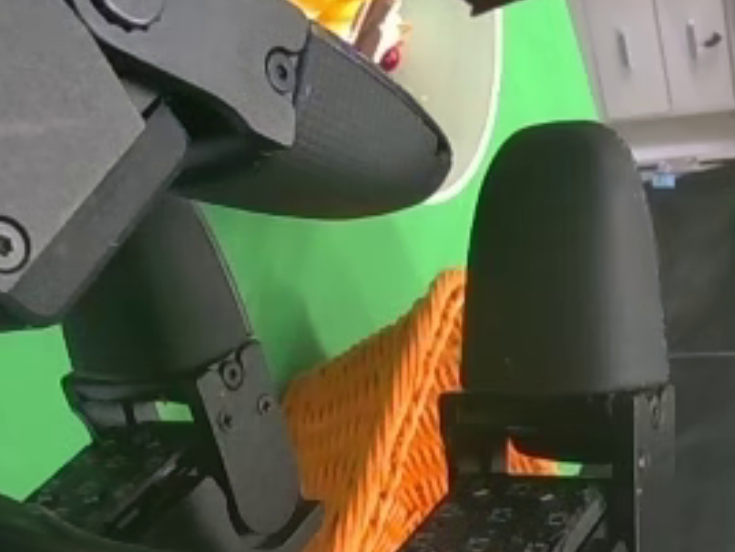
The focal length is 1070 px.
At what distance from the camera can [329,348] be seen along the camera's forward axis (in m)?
0.534

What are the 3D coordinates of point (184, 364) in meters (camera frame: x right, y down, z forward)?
(-0.029, 0.014, 0.174)

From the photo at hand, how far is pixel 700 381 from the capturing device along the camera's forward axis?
1184mm

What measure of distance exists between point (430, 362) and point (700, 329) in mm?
875

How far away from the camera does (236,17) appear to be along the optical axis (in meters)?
0.131

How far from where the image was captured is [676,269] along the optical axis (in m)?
1.297

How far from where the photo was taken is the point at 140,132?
120 millimetres

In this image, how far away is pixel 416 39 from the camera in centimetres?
50.2

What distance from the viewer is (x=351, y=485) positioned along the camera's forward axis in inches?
15.07

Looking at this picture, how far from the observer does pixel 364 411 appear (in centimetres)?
41.5

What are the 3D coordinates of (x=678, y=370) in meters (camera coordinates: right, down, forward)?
(0.363, 0.108, 1.206)

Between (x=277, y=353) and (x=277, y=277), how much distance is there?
0.036 meters

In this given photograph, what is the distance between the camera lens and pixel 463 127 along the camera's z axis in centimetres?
48.0

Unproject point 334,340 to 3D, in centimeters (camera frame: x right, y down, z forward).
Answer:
(-1.5, 3.3, 54.1)

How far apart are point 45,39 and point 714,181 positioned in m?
1.369
